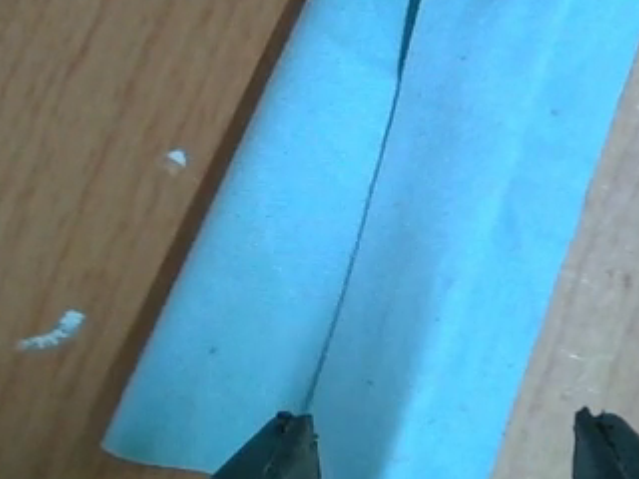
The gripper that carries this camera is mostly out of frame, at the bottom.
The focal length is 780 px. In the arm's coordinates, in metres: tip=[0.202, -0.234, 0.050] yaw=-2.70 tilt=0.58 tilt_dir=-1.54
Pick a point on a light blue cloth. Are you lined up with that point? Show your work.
Light blue cloth: at (368, 278)
Where the gripper would land: (386, 406)
Error right in the picture ≈ -0.003 m
Error up in the picture ≈ 0.022 m
Picture right, in the arm's axes = (cos(yaw), sin(yaw)) = (cos(-2.70), sin(-2.70)) = (-0.904, -0.427)
Picture up, in the arm's axes = (-sin(yaw), cos(yaw)) = (0.427, -0.904)
Move = error right * picture right + error up * picture up = -0.003 * (-0.904, -0.427) + 0.022 * (0.427, -0.904) = (0.012, -0.019) m
Target = tip + move = (0.202, -0.234) + (0.012, -0.019) = (0.214, -0.253) m
Length of the move = sqrt(0.012^2 + (-0.019)^2) = 0.022 m
Lined up (within 0.02 m)? 0.022 >= 0.02, so no
